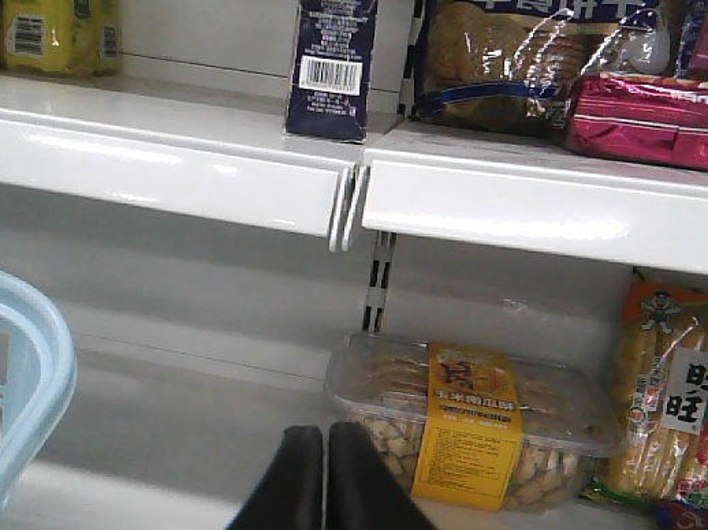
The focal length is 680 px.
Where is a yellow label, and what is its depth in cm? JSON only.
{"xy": [473, 425], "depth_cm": 51.9}
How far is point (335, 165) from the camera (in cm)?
29.4
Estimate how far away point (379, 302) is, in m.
0.678
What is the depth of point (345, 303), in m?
0.685
